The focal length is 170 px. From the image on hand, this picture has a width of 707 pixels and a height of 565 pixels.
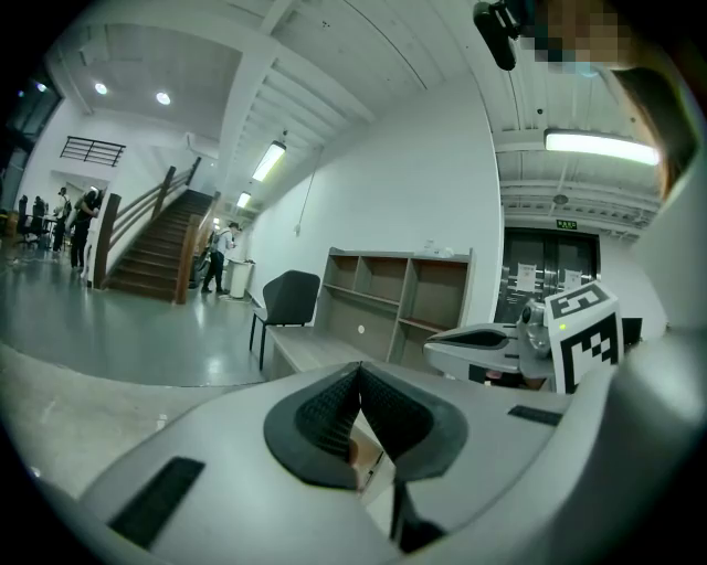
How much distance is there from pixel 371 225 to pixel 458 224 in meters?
0.55

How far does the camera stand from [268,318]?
3.407 ft

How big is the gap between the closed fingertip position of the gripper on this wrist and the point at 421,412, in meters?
0.06

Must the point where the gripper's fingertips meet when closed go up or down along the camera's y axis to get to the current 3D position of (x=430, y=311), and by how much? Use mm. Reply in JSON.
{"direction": "down", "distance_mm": 91}

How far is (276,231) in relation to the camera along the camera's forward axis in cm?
250.7

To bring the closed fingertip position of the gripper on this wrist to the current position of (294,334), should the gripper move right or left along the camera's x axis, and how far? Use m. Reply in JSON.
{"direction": "left", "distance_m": 0.374}

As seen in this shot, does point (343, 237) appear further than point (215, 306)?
No

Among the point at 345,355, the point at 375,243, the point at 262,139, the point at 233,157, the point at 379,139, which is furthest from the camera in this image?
the point at 233,157

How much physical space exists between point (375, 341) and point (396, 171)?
1.09m

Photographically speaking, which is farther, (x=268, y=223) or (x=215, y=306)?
(x=268, y=223)

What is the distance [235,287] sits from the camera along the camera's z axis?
9.673 ft

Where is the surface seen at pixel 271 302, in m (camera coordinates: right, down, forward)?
(-0.557, 0.147, 1.046)

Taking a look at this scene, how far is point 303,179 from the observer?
214.0 cm

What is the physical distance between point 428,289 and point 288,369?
0.98 meters

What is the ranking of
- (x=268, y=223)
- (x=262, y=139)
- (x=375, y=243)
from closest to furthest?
(x=375, y=243), (x=262, y=139), (x=268, y=223)

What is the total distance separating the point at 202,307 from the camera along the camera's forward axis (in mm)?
1912

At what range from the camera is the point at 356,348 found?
987 mm

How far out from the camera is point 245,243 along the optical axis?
389.9cm

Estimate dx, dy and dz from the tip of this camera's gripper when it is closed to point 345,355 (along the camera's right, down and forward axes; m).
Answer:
(-0.056, 0.343, 0.727)

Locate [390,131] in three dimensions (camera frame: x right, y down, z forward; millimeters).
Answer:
(288, -1196, 1055)

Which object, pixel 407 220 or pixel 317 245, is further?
pixel 317 245

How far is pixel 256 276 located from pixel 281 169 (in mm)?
2079

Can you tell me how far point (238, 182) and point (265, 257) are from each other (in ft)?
7.07

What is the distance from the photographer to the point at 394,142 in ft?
3.31

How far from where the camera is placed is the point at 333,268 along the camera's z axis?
1.17 meters

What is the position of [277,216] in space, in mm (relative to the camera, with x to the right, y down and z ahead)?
(-1315, -1107, 2621)

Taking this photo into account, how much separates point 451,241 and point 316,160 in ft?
7.03
